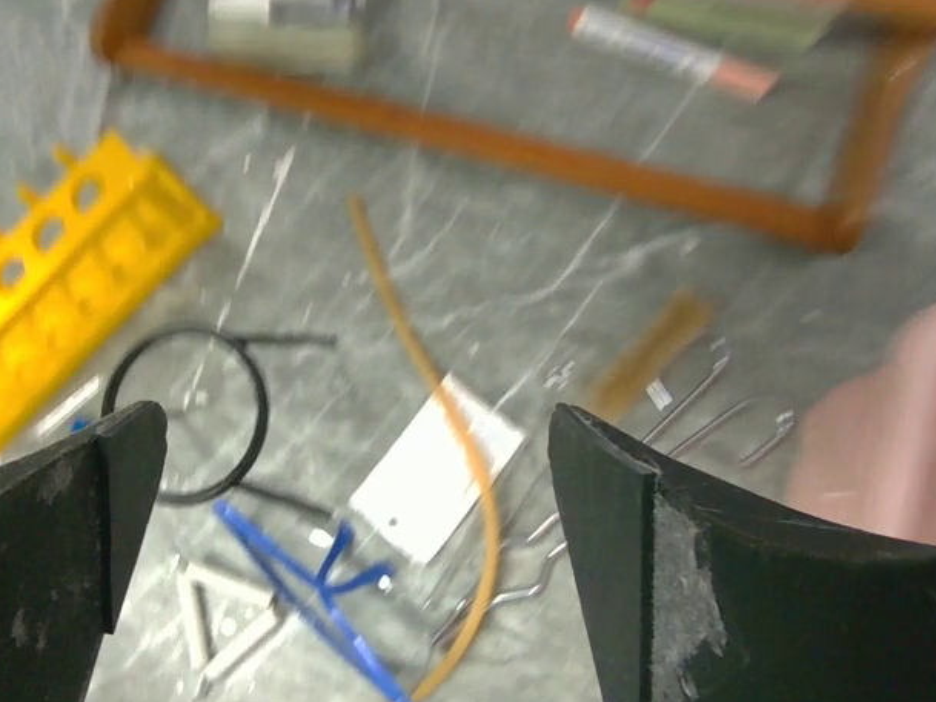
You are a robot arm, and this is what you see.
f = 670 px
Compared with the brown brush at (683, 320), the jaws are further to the left in the image.
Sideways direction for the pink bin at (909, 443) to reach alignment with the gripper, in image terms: left.
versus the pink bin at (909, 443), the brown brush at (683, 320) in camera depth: farther
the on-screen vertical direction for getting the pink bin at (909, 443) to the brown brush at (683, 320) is up
